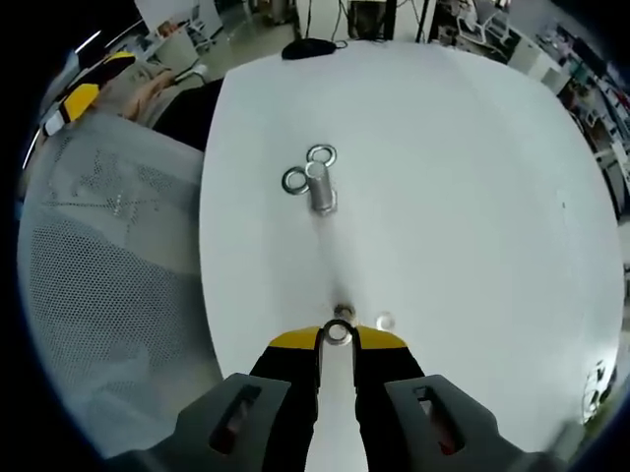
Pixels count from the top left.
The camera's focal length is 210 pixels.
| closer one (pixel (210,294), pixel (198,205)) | pixel (210,294) |
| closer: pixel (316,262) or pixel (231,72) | pixel (316,262) |
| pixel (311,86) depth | 28.0cm |
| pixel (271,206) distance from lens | 22.9cm |
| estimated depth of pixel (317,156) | 24.0cm |
